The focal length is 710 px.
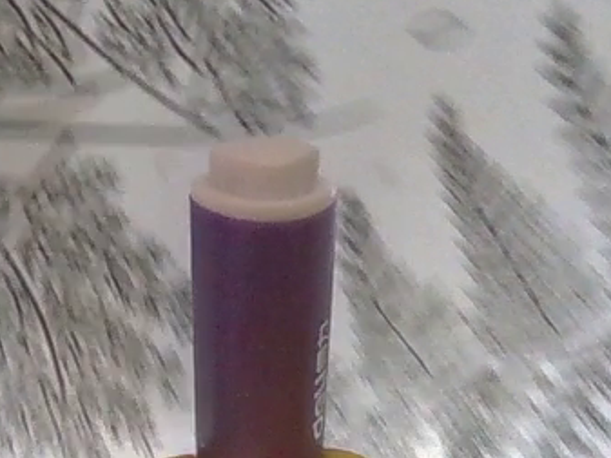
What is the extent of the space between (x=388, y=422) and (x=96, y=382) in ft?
0.15

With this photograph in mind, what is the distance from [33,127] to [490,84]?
0.06 meters

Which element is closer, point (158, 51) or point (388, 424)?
point (158, 51)

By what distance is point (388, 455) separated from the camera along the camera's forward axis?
11.5cm

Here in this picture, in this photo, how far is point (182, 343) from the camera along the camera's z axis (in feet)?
0.33

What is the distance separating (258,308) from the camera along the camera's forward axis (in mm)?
75

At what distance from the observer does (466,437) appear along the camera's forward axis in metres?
0.12

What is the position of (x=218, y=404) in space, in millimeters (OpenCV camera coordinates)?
(-10, 20, 80)

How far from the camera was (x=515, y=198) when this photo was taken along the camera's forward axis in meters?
0.10

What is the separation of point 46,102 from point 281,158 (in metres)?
0.03

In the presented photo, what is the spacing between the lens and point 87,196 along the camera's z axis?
3.56 inches

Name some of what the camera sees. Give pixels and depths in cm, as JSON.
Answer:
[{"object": "purple marker", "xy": [261, 321], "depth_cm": 7.6}]

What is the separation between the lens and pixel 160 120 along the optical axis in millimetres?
89

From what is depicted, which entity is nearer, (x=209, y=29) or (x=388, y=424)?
(x=209, y=29)

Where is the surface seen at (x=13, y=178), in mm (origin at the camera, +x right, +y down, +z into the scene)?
(-37, -6, 87)

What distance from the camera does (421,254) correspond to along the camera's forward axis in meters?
0.10

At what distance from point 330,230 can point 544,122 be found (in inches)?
1.66
